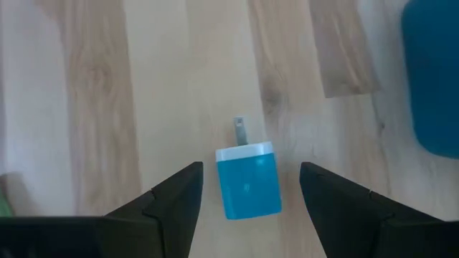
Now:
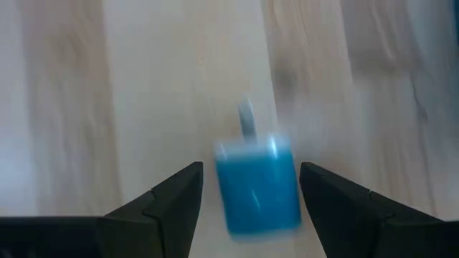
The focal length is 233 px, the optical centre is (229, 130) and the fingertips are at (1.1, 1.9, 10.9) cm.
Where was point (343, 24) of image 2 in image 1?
[317, 56]
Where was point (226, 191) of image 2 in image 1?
[224, 187]
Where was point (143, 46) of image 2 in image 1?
[159, 74]
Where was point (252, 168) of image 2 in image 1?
[244, 165]
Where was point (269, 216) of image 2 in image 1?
[258, 205]
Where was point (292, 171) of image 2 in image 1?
[275, 166]
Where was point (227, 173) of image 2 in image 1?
[225, 172]
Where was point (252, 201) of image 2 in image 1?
[245, 194]
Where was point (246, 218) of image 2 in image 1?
[241, 207]
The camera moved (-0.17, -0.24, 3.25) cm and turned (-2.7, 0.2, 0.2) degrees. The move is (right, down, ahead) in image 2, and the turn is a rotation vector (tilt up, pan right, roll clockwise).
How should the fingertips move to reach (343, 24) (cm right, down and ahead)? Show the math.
Same point in image 1: (317, 56)
Lens distortion: small
With the camera's turn undone = (317, 56) rotated by (2.7, -0.2, -0.2) degrees = (317, 44)
Shift in x = 317 - 343 = -26 px
Pixels from centre = 317 - 229 = 88 px
Depth = (focal length * move right - pixels from centre * move ahead) / shift = (233 * (-0.17) - 88 * 3.25) / (-26) = (-39.61 - 286) / (-26) = -325.61 / (-26) = 12.5 cm
Right of the camera = (x - centre x) * depth / focal length = (343 - 229) * 12.5 / 233 = 6.1 cm
Down from the camera = (y - centre y) * depth / focal length = (24 - 130) * 12.5 / 233 = -5.7 cm
Offset = (right, down, depth) - fingertips = (6.1, -5.7, 12.5) - (1.1, 1.9, 10.9) = (5.0, -7.6, 1.6) cm
Between the fingers? no
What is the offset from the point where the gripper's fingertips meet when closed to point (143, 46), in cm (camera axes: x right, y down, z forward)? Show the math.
Same point in image 1: (159, 74)
Lens distortion: small, but there's too little parallax to triangulate reliably
Depth by eye: about 12.8 cm
Right of the camera = (x - centre x) * depth / focal length = (143 - 229) * 12.8 / 233 = -4.7 cm
Down from the camera = (y - centre y) * depth / focal length = (46 - 130) * 12.8 / 233 = -4.6 cm
Offset = (right, down, depth) - fingertips = (-4.7, -4.6, 12.8) - (1.1, 1.9, 10.9) = (-5.8, -6.5, 1.9) cm
Between the fingers? no
